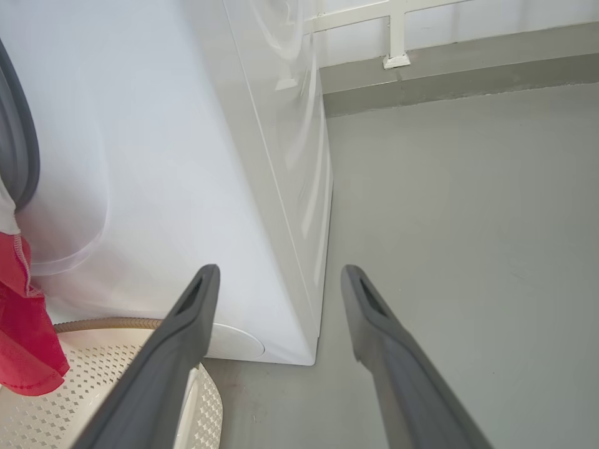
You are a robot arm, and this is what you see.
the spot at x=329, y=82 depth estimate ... 36.4 inches
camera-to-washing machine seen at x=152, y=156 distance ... 7.1 inches
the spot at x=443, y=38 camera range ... 38.1 inches
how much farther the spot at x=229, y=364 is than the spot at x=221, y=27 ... 10.6 inches
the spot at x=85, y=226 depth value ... 10.2 inches
